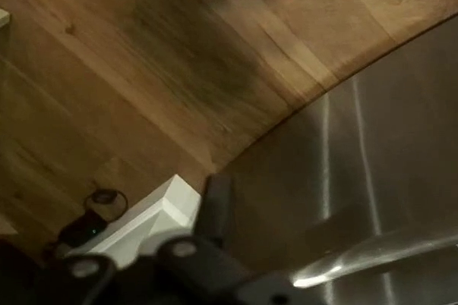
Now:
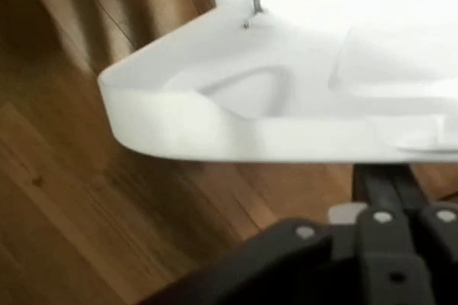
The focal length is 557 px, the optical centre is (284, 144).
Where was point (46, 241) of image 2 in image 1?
[88, 87]
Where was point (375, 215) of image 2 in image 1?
on the gripper
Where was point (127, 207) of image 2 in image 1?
[159, 47]
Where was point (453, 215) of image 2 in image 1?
on the gripper
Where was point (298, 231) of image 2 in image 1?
on the gripper
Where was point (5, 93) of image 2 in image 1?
out of view
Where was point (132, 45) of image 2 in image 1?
out of view
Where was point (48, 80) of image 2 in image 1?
out of view
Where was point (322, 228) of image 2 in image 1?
on the gripper
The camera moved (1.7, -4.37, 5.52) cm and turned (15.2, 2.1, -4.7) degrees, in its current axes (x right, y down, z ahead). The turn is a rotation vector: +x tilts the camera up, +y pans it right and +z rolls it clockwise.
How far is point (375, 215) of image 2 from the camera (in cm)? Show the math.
Same point in image 1: it moves with the camera, so can't triangulate
Depth ≈ 12.9 cm
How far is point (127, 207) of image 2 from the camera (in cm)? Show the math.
Same point in image 1: (159, 47)
Lens distortion: small
Corrected for the turn = (159, 47) rotated by (-15.2, -2.1, 4.7) degrees = (141, 185)
Shift in y = 185 - 207 = -22 px
Pixels from centre = 185 - 144 = 41 px
Depth = (focal length * move down - pixels from centre * move ahead) / shift = (557 * (-4.37) - 41 * 5.52) / (-22) = (-2434.09 - 226.32) / (-22) = -2660.41 / (-22) = 120.9 cm
